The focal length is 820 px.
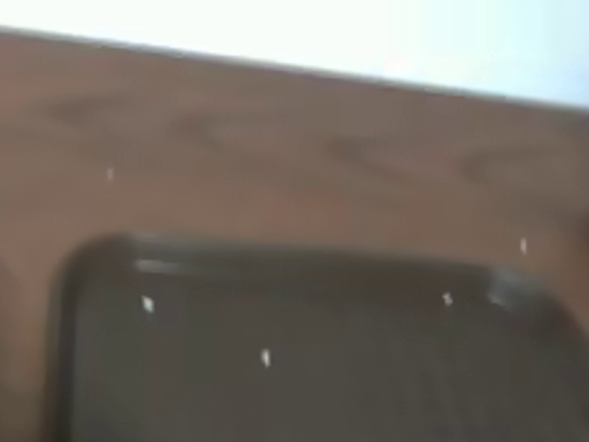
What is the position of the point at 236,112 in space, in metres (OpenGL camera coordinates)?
(-0.044, 0.079, -0.613)

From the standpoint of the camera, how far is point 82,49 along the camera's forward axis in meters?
0.63

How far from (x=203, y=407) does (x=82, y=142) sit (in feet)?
0.73

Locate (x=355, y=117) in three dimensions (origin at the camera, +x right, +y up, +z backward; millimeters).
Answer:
(42, 77, -644)

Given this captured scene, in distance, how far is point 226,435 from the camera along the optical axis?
0.40 metres

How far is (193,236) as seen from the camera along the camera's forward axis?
1.635 ft

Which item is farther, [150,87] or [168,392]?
[150,87]

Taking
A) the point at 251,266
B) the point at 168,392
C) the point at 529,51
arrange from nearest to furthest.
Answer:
the point at 168,392, the point at 251,266, the point at 529,51

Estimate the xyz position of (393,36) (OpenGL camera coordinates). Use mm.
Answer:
(71, 142, -674)

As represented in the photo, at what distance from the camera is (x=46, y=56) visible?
60.8 cm

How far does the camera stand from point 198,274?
0.47 m

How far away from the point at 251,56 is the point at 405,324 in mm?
280

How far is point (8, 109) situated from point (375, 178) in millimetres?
258

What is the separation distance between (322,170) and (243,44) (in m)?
0.14

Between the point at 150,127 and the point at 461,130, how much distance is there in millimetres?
241

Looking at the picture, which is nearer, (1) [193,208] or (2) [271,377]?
(2) [271,377]

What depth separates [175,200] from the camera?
0.52 m

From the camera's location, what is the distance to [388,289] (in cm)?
50.7

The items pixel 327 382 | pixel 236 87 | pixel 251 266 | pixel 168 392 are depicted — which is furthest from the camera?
pixel 236 87

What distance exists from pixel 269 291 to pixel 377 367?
73mm

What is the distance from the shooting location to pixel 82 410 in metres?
0.38

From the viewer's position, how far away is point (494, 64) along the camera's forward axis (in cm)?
70.1

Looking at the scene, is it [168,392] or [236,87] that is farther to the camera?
[236,87]
